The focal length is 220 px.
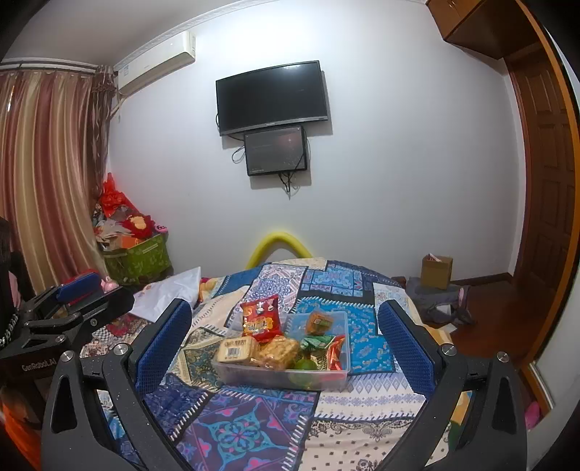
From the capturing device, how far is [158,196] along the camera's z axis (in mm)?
1662

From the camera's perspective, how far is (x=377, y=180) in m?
1.33

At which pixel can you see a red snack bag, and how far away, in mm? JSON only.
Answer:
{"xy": [261, 319], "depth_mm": 451}

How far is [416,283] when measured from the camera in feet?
4.18

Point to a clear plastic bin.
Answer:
(339, 377)

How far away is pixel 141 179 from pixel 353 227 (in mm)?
1795

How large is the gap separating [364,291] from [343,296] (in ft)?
0.24

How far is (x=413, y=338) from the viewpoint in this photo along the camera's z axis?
7.9 centimetres

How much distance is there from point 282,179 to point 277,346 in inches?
48.30

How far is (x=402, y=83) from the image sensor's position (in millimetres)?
1072

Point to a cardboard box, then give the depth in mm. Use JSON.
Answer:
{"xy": [437, 271], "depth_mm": 1127}

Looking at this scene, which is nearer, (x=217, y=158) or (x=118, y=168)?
(x=217, y=158)

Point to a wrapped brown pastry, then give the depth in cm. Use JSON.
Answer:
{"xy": [319, 322], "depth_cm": 41.6}

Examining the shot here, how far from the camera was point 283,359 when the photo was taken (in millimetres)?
338

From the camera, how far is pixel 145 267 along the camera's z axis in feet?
4.80

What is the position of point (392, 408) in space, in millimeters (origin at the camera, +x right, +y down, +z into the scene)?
(182, 279, 262)

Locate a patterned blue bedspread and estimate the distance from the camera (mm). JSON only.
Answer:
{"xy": [236, 428], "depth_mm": 272}

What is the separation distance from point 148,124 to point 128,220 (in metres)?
0.84

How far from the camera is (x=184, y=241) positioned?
1740 mm

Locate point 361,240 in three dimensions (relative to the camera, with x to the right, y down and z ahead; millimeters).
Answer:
(536, 2, 1470)

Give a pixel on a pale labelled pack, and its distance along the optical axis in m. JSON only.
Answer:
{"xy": [237, 351], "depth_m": 0.372}

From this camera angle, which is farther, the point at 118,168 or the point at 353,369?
the point at 118,168

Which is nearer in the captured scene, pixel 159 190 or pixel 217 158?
pixel 217 158
